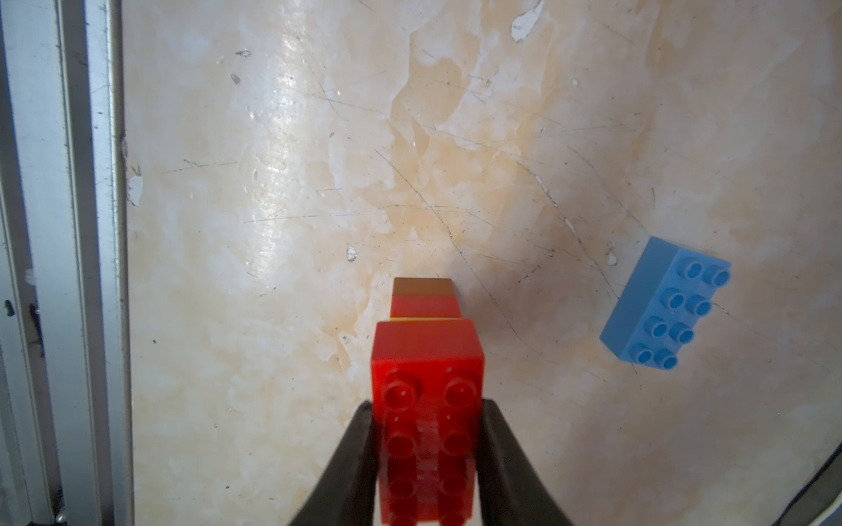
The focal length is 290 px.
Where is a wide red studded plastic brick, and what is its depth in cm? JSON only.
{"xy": [428, 358], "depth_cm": 7.7}
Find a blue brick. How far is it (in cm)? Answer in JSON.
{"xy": [676, 278], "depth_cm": 15.2}
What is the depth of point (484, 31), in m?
0.128
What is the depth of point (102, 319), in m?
0.162
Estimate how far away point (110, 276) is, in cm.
15.3
